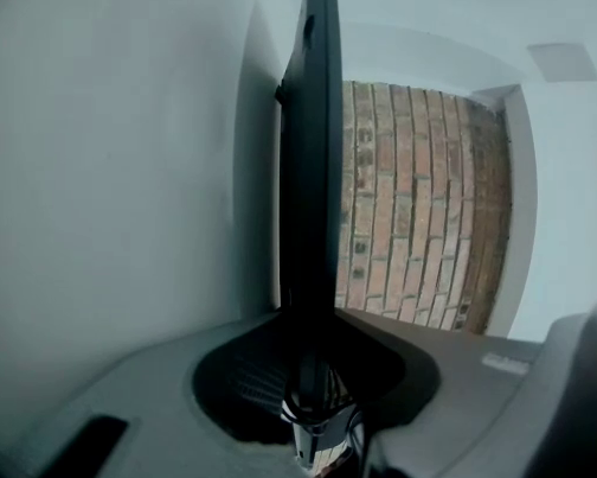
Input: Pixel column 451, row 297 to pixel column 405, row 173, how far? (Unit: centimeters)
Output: Approximately 41.8 cm
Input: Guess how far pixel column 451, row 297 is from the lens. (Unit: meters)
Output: Approximately 0.454 m
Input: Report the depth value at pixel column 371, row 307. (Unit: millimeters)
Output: Approximately 502 mm
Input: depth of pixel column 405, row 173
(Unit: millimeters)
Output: Approximately 420 mm
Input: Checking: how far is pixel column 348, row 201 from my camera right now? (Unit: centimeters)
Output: Approximately 45.7 cm
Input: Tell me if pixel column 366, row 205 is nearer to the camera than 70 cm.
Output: Yes
